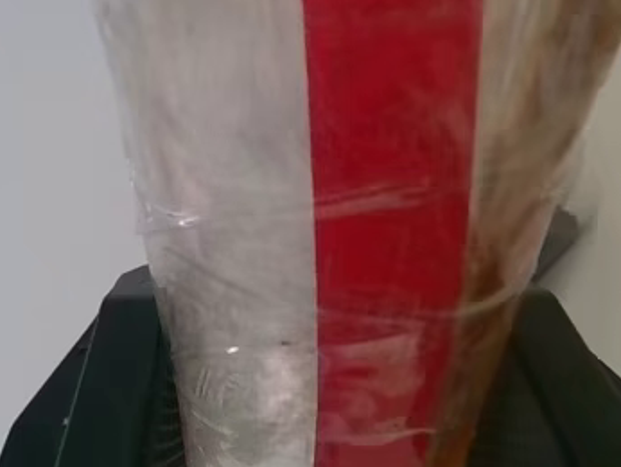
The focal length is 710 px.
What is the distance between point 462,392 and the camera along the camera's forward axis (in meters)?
0.071

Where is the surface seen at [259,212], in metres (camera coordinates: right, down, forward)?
(-0.004, -0.002, 0.060)

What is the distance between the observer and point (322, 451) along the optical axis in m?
0.071

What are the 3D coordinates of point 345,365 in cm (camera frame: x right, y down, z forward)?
(0.3, 1.2, 6.6)

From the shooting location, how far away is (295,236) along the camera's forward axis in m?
0.060

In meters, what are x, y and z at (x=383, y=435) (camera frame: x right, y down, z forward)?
(0.007, 0.020, 0.070)

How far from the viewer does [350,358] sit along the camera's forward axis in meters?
0.065

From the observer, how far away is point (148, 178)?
6.7cm

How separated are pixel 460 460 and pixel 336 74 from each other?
1.78 inches

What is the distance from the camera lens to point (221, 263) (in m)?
0.063

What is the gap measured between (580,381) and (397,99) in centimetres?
3.2

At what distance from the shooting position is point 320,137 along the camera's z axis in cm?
5.8

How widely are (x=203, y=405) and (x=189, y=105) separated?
31 mm

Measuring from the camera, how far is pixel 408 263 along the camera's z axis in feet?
0.201

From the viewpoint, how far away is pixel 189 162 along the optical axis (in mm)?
62
